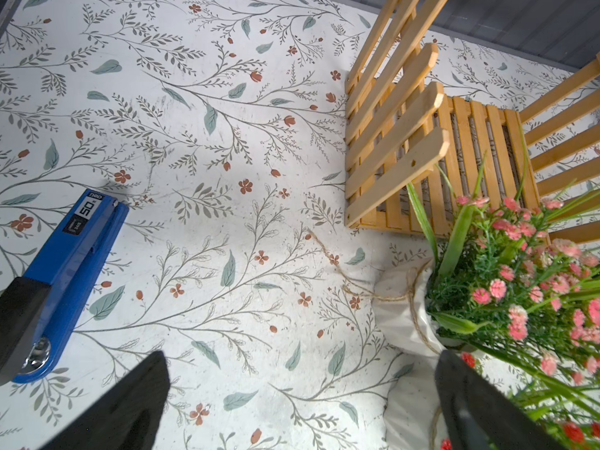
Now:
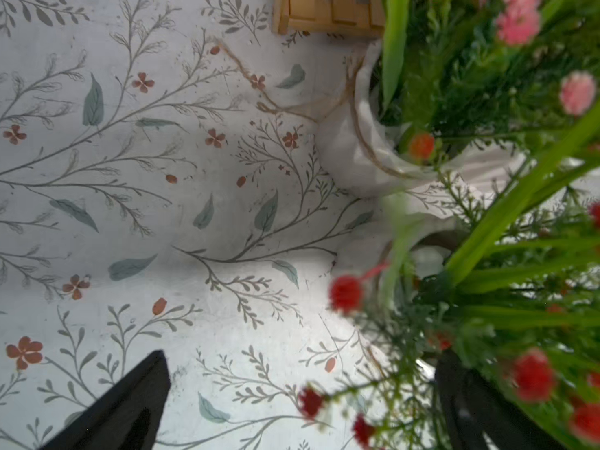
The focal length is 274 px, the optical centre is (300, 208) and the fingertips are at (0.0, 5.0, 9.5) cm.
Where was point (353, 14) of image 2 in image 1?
[399, 223]
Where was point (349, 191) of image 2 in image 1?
[396, 347]
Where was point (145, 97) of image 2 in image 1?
[261, 268]
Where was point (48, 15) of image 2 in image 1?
[209, 211]
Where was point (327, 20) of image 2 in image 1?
[383, 226]
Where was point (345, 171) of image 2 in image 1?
[400, 339]
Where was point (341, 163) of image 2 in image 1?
[398, 334]
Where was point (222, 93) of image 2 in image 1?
[310, 266]
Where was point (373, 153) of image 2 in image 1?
[426, 340]
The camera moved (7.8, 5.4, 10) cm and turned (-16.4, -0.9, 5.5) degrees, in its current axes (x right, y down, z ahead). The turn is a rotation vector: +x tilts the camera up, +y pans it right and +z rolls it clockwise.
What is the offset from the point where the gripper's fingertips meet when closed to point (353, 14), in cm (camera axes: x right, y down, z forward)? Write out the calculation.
Same point in image 1: (399, 223)
Lens distortion: small, but non-square pixels can throw off triangulation
Depth ≈ 21.2 cm
Right of the camera ≈ 4.1 cm
Down from the camera ≈ -14.0 cm
Offset = (right, down, depth) − fingertips = (4.1, -14.0, 21.2) − (0.0, 5.0, 9.5) = (4.1, -19.0, 11.7) cm
Would the fingertips close on that exact spot? no
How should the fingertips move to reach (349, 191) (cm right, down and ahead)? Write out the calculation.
Same point in image 1: (396, 347)
Lens distortion: small, but non-square pixels can throw off triangulation
Depth ≈ 21.7 cm
Right of the camera = (x − centre x) × depth / focal length = (349 − 300) × 21.7 / 274 = 3.9 cm
Down from the camera = (y − centre y) × depth / focal length = (191 − 208) × 21.7 / 274 = -1.3 cm
Offset = (right, down, depth) − fingertips = (3.9, -1.3, 21.7) − (0.0, 5.0, 9.5) = (3.9, -6.3, 12.2) cm
Would the fingertips close on that exact spot? no
